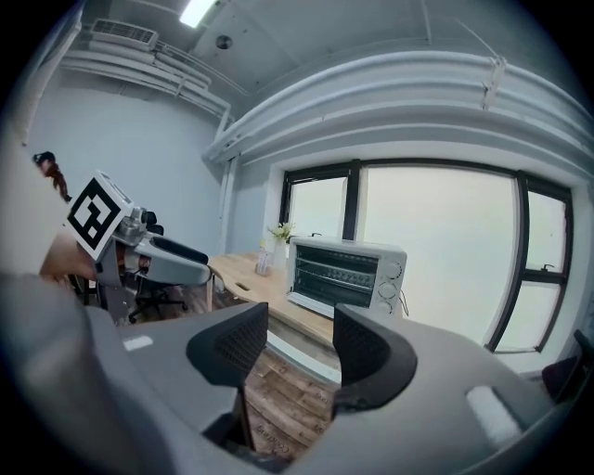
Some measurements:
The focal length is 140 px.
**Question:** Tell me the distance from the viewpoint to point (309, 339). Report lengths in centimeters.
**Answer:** Looks like 38.4 cm.

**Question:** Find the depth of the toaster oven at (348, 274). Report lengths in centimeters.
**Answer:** Estimated at 46.0 cm.

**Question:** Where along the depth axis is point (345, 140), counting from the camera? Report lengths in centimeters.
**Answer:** 105.7 cm, roughly.

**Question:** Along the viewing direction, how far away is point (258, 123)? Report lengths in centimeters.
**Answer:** About 107.3 cm from the camera.

